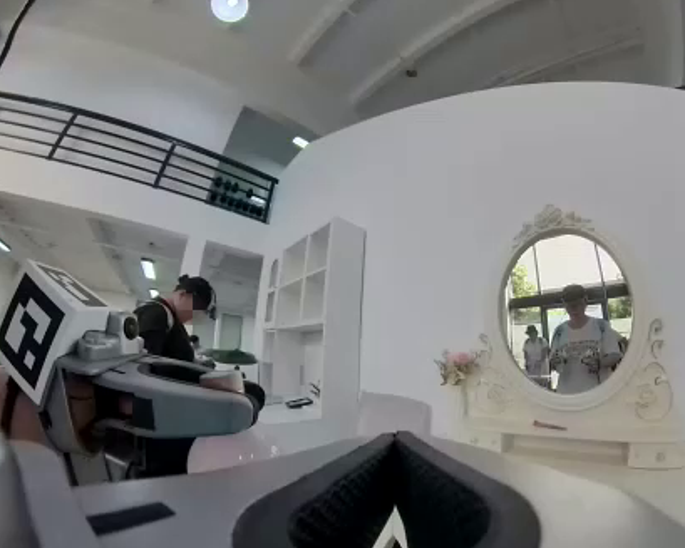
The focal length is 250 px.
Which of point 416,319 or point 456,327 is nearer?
point 456,327

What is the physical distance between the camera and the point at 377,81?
420.1 cm

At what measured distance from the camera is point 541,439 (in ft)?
1.797

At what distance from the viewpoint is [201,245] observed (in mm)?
3211

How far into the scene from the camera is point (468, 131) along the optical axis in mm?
1187

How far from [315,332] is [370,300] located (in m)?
0.472

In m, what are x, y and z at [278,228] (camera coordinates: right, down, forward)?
(-0.810, -0.576, 3.270)

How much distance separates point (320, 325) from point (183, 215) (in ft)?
9.138

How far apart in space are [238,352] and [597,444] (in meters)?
2.627

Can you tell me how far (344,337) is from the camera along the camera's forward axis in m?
1.424

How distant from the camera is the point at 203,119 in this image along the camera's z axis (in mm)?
3911

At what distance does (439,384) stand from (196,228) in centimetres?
341.2

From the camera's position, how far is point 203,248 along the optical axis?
321.0 centimetres

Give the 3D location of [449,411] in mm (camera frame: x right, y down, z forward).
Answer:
(429, 568, 883)

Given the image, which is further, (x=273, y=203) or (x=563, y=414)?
(x=273, y=203)

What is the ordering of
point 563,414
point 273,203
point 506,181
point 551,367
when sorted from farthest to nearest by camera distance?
1. point 273,203
2. point 506,181
3. point 551,367
4. point 563,414

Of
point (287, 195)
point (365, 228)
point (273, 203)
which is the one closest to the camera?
point (365, 228)

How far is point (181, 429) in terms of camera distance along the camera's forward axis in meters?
0.133

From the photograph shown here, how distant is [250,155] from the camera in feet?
14.126

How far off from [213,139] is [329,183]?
2.912 m

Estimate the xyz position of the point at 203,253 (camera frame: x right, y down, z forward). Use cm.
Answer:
(-180.5, -28.6, 322.9)

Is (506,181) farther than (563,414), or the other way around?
(506,181)

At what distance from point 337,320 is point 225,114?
179.48 inches
